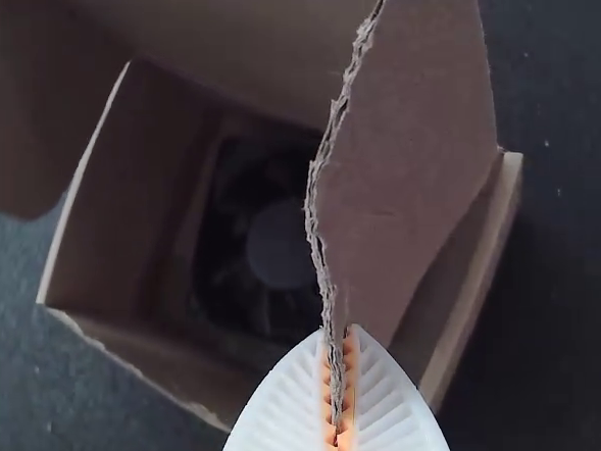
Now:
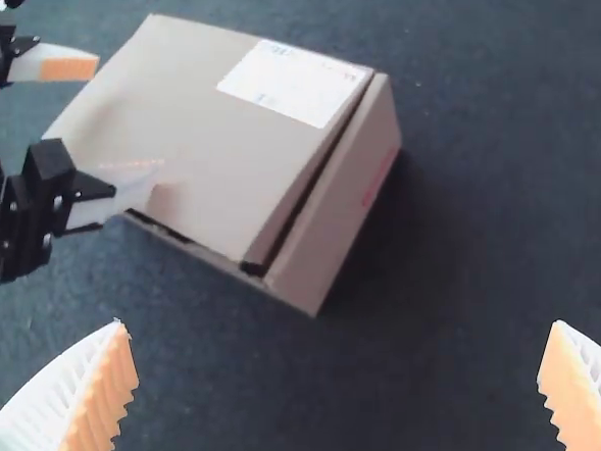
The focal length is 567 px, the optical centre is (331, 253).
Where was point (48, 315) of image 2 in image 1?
[70, 422]
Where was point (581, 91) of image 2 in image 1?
out of view
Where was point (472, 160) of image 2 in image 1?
out of view
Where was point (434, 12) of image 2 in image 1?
[560, 27]
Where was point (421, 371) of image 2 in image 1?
out of view
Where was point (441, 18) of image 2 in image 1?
[571, 37]
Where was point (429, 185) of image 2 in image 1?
[560, 301]
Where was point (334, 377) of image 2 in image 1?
out of view
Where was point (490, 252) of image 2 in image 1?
out of view
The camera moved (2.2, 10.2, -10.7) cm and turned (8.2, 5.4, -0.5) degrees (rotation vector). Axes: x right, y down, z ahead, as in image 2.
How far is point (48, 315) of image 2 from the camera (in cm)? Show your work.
Same point in image 1: (70, 422)
Lens distortion: too large to triangulate
Estimated depth ≈ 38.6 cm
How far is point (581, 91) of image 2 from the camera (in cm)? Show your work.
Same point in image 1: out of view, so can't triangulate
Estimated depth ≈ 35.2 cm
